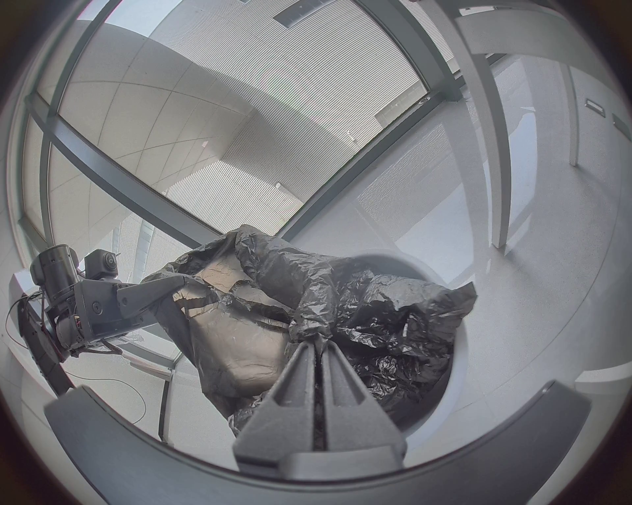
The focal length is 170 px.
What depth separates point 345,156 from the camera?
0.75m
